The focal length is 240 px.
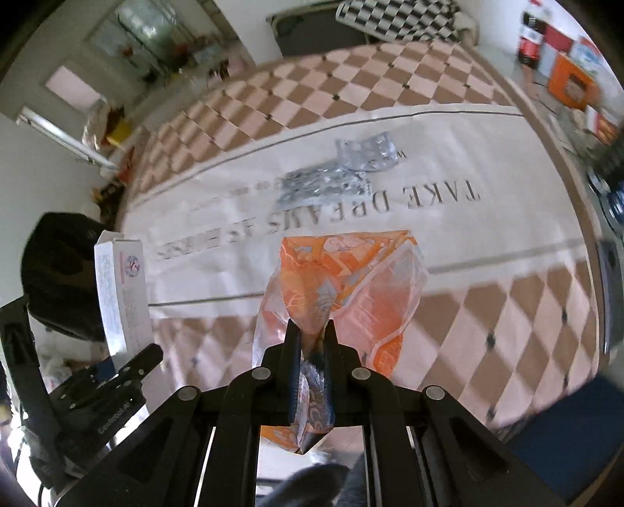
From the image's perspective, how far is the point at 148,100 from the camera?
269.3 cm

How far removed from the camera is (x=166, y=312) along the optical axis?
323mm

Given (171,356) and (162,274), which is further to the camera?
(162,274)

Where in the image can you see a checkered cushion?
(397,19)

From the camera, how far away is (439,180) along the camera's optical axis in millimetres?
246

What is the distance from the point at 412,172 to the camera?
10.18 inches

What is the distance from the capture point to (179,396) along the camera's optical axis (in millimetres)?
62

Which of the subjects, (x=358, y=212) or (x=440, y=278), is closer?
(x=440, y=278)

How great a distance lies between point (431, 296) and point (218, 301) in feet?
0.832

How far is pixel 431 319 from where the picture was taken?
0.215m

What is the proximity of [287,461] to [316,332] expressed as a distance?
0.237m

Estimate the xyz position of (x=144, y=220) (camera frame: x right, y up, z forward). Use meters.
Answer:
(-0.338, 0.092, 0.405)

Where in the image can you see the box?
(120,288)

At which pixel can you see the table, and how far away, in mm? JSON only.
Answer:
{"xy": [487, 312], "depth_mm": 196}

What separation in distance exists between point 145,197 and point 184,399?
0.527 metres

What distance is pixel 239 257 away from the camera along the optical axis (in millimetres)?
302

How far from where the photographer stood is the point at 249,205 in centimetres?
31.9

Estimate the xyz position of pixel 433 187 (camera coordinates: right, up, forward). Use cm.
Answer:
(14.6, 9.2, 24.6)

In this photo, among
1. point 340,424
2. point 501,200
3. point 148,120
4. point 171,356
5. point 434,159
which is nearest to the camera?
point 340,424

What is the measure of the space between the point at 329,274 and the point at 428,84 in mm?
401
